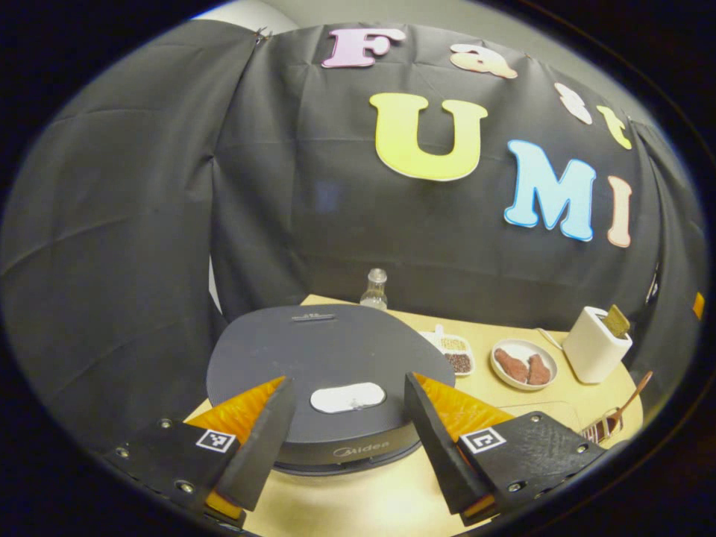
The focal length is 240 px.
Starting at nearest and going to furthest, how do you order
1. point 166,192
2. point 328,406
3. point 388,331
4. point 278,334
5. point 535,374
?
point 328,406, point 278,334, point 388,331, point 535,374, point 166,192

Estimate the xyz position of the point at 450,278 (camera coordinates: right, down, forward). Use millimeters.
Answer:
(288, 35, 705)

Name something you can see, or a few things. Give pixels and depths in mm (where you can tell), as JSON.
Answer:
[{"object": "plate", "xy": [523, 365], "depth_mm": 446}, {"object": "white toaster", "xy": [594, 344]}, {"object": "rice cooker", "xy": [329, 373], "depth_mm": 166}]

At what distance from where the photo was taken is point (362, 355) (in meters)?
0.194

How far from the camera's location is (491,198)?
59.9 cm

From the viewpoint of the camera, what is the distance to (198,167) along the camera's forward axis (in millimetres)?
609

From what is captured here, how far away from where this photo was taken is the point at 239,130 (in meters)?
0.624

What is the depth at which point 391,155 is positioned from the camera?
1.971ft

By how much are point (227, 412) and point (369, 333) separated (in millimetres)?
165

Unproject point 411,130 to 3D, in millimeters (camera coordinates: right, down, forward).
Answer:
(155, -447, 564)

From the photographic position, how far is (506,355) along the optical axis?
19.40 inches

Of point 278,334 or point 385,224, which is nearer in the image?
point 278,334

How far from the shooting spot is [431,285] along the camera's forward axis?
28.53 inches

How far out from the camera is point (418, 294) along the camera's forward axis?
2.444 feet

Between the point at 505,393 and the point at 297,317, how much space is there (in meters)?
0.489

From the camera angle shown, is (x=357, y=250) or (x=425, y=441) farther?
(x=357, y=250)

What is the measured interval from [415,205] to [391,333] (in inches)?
20.48

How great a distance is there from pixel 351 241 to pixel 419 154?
358 mm
